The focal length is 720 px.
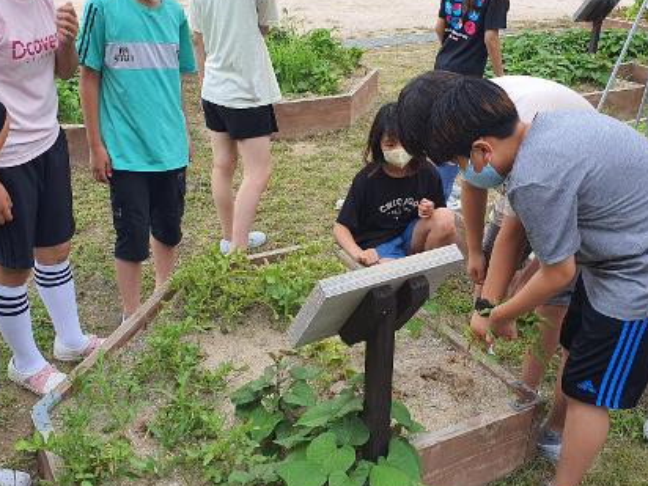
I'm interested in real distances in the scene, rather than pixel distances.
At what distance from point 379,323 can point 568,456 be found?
0.92 m

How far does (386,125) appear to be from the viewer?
305cm

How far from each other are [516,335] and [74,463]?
1540mm

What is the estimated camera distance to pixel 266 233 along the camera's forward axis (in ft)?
15.0

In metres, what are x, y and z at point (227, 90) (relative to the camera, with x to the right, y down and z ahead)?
(-0.50, -0.79, 3.71)

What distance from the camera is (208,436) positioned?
254cm

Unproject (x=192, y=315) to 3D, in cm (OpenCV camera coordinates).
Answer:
(-57, 32, 317)

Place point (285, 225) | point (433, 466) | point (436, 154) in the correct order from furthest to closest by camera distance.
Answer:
point (285, 225), point (433, 466), point (436, 154)

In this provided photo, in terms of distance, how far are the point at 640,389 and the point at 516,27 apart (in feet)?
30.2

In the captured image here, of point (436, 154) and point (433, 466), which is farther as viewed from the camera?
point (433, 466)

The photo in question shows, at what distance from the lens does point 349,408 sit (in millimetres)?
2173

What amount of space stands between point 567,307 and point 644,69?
555 cm

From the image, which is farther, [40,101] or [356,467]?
[40,101]

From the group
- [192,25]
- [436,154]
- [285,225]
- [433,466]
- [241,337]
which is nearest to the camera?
[436,154]

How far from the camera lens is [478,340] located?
97.4 inches

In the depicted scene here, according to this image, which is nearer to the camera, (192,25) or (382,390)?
(382,390)

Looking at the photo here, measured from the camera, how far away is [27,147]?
2782mm

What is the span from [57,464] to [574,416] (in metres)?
1.70

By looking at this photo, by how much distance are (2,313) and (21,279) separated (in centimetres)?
17

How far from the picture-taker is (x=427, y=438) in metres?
2.45

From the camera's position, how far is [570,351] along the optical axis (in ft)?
7.70

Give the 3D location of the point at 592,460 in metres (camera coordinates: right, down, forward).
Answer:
(0.88, 0.71, 2.36)

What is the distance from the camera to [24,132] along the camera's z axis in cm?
277
